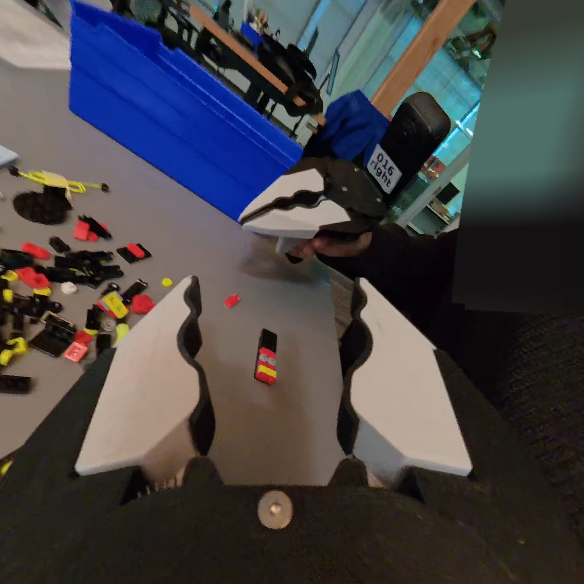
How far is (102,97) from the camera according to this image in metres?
0.341

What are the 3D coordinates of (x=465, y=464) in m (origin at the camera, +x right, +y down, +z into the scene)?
(0.036, 0.036, 0.060)

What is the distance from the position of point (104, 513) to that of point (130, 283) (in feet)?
0.685

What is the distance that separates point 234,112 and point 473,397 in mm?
573

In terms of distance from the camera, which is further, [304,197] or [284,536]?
[304,197]

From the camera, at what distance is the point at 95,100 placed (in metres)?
0.345

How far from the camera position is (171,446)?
61 mm

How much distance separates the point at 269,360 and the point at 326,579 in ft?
0.704

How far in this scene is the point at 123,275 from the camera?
230 millimetres

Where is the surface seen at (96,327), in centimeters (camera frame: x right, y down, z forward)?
(-12.3, 2.3, 17.8)

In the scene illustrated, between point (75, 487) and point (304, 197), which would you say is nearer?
point (75, 487)

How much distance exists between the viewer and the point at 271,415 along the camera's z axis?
8.66 inches

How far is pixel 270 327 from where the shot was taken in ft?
0.982

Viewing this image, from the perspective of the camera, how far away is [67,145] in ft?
1.000

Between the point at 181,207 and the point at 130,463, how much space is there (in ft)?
1.133

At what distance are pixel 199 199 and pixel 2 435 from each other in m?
0.335

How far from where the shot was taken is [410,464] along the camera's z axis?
60 millimetres

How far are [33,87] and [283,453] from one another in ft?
1.578

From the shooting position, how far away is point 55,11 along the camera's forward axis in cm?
227.8

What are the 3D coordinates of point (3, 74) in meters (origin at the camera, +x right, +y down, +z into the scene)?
(-0.318, -0.238, 0.325)
